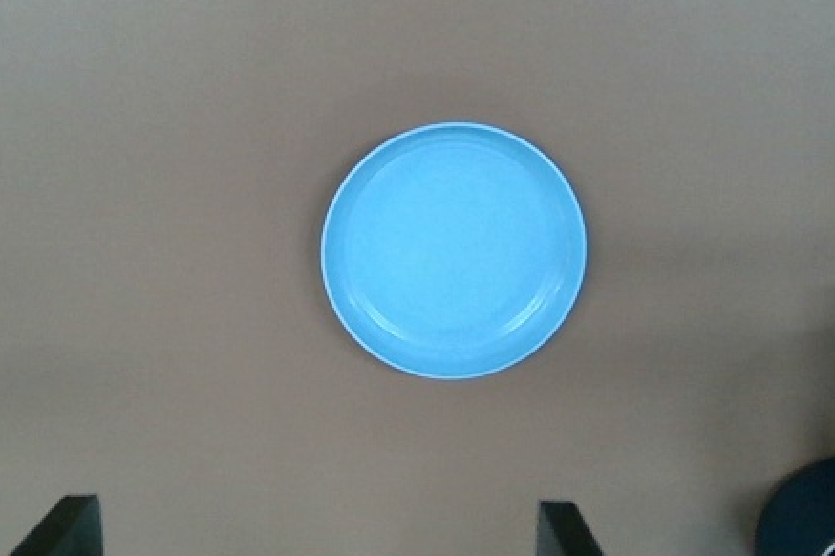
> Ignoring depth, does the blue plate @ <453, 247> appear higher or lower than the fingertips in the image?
higher
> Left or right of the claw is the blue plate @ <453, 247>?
right
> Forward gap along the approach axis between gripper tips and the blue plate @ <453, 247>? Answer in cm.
41.5 cm
